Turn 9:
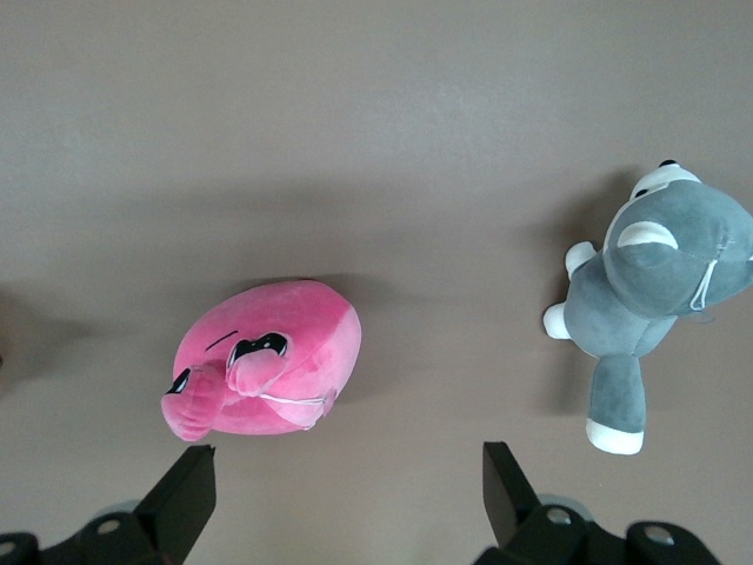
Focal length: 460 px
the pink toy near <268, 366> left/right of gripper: left
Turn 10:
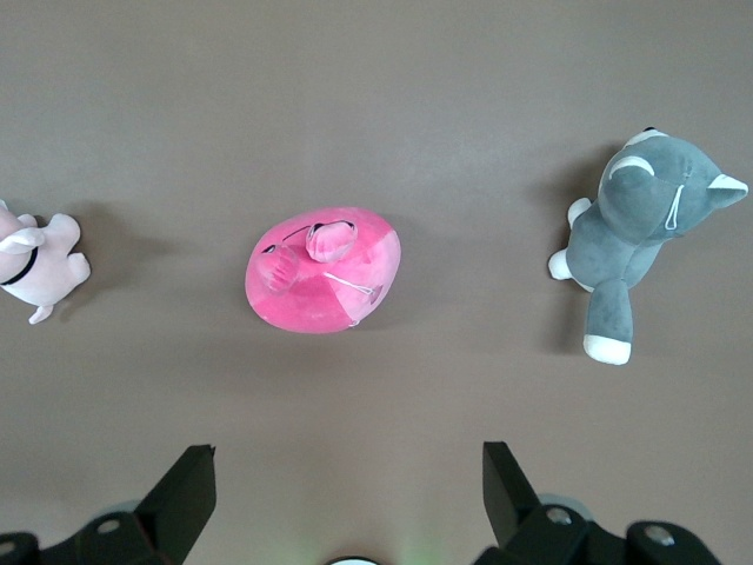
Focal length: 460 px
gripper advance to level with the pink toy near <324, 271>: 314mm
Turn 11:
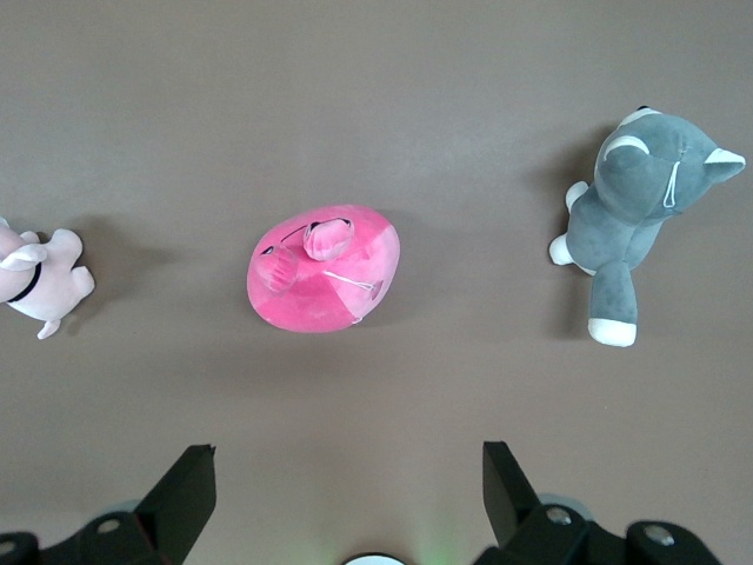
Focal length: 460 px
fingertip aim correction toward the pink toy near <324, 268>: left 43mm / up 40mm
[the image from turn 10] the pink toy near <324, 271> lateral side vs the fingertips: left
